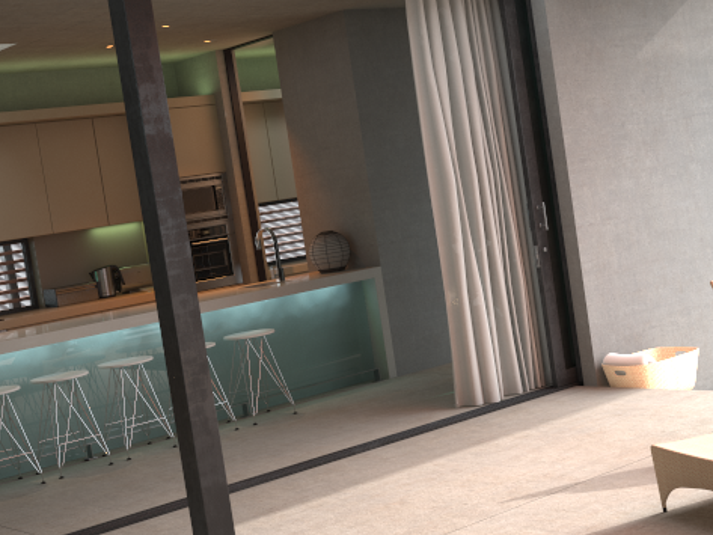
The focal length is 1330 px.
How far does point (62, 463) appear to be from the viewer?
856cm

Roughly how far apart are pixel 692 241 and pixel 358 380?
2.86 metres

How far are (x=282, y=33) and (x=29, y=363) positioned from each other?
12.3 ft

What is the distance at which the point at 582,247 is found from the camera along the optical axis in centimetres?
895

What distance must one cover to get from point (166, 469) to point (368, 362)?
9.14 feet

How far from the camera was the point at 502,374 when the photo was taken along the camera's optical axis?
9.06 meters

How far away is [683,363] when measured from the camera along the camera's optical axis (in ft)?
29.1

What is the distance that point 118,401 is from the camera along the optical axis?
8.97m

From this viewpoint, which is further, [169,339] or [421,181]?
[421,181]

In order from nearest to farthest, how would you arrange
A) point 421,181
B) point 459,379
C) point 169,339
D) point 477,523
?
point 169,339 < point 477,523 < point 459,379 < point 421,181

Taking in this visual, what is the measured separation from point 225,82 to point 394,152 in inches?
83.6

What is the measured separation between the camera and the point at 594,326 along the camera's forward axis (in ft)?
29.5

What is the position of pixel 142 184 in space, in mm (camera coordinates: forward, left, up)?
(5264, 836, 325)

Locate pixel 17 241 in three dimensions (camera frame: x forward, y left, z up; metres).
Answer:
(11.76, 2.95, 0.22)

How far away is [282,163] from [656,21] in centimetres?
448

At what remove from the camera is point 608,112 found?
30.1 ft

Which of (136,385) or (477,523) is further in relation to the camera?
(136,385)

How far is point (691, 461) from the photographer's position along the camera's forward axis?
17.9ft

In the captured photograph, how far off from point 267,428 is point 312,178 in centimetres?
272

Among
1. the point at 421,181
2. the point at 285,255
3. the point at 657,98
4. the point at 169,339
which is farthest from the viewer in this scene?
the point at 285,255

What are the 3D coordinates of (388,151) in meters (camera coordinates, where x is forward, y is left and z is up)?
(10.75, -0.26, 0.94)

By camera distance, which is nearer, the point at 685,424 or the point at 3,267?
the point at 685,424

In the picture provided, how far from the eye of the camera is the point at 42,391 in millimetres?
9058
